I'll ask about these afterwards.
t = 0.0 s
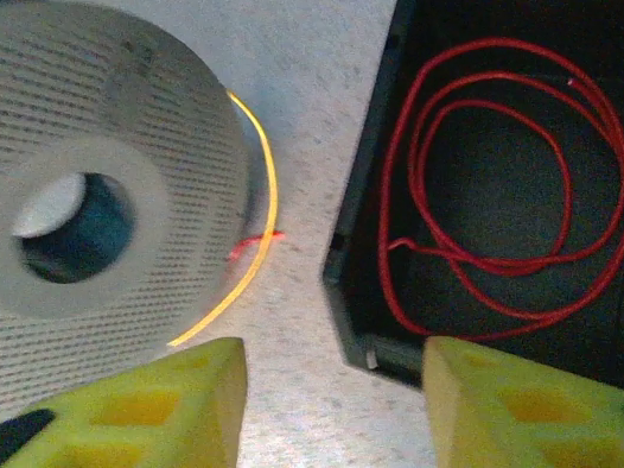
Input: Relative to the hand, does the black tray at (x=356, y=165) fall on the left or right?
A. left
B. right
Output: B
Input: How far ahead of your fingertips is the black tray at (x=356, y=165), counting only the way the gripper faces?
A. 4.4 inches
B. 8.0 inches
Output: A
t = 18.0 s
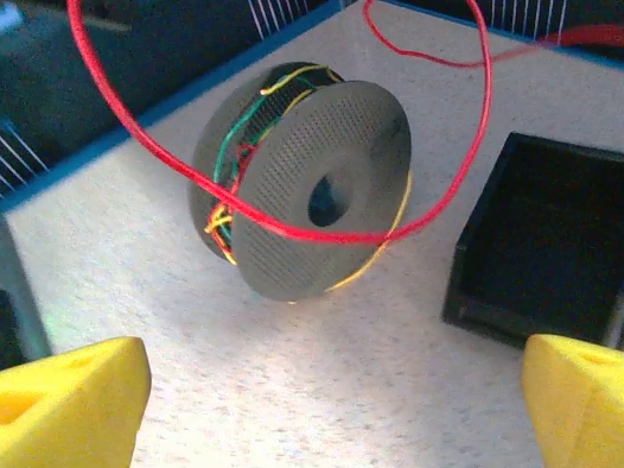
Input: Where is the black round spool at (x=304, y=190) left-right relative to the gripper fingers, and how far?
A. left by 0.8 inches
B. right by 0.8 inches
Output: A
